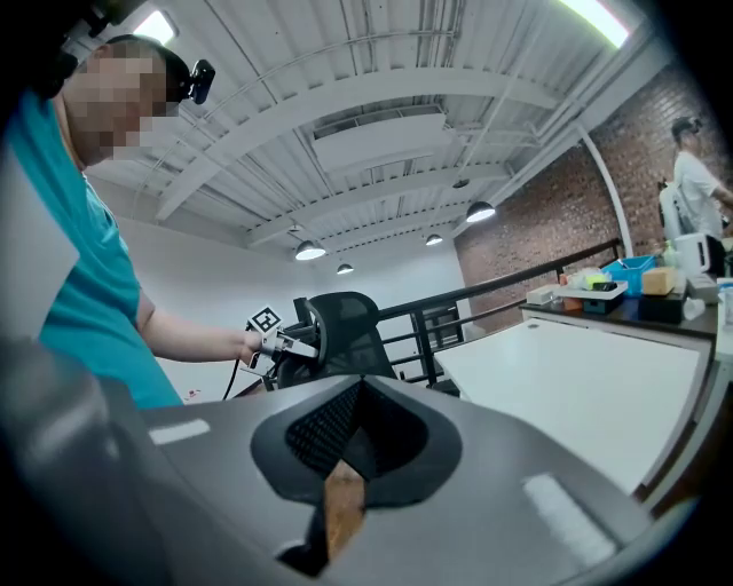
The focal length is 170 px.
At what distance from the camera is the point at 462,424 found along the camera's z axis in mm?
50

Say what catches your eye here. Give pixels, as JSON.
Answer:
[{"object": "desktop", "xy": [584, 377]}, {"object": "chair", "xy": [343, 333]}]

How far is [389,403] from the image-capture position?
0.070 m
